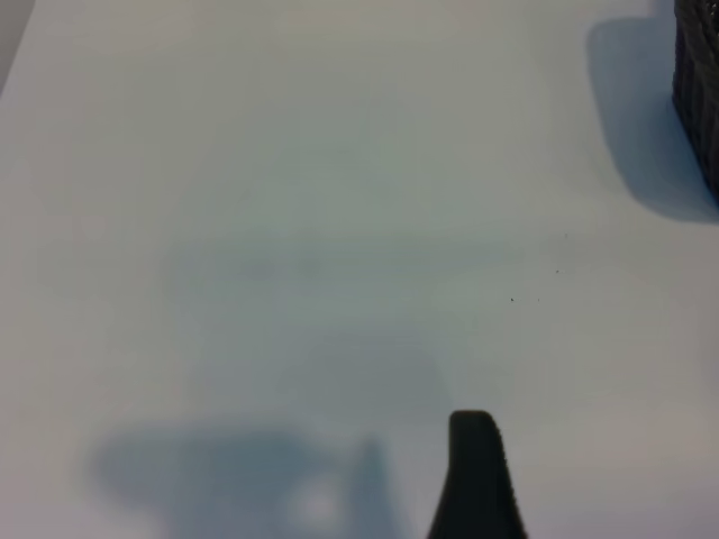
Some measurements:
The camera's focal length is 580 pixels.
Depth reading at the surface at (297, 384)? Report lengths in millimetres.
About 260 mm

camera-to-surface at (146, 67) minus camera-to-surface at (294, 478)? Report lengths in millimetres.
About 133 mm

Distance of the surface at (92, 259) from the lens? Report lengths in millimetres.
About 296 mm

Guess how far the surface at (338, 134) is from the lens. Report lengths in millimetres.
About 340 mm

Along the viewing direction, how far away is the surface at (693, 240)? Report lengths in millimetres.
About 297 mm

Between the surface at (435, 195) and the surface at (294, 478), how far is it? Report lengths in millimetres.
About 160 mm

